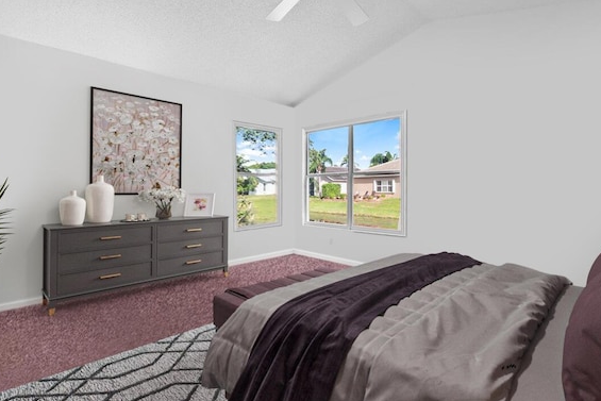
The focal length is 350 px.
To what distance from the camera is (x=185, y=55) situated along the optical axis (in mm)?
3962

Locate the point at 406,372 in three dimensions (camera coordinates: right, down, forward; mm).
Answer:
(326, 527, 1088)

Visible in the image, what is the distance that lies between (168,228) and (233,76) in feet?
6.94

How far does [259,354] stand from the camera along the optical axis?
58.0 inches

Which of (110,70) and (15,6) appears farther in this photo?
(110,70)

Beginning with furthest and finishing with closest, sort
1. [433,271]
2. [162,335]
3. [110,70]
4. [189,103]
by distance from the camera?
[189,103] > [110,70] > [162,335] > [433,271]

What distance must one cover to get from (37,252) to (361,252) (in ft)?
12.1

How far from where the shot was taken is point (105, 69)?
147 inches

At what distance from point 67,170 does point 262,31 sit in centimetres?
248

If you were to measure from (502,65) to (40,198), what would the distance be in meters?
4.83

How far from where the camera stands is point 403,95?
14.6 ft

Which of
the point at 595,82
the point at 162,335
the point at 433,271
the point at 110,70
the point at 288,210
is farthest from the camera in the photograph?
the point at 288,210

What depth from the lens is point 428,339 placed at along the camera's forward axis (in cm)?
124

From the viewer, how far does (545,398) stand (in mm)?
1005

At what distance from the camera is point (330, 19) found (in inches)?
154

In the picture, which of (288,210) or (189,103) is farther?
(288,210)

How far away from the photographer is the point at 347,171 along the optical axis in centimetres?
530

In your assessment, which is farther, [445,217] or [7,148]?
[445,217]

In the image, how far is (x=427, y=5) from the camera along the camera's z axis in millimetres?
3807

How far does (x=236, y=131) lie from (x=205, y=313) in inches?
108

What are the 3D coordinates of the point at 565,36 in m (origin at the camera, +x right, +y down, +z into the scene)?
(2.57, -1.59, 3.31)

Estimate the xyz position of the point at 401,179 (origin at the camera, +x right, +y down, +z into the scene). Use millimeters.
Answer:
(1309, -277, 4528)

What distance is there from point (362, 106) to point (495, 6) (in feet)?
6.20
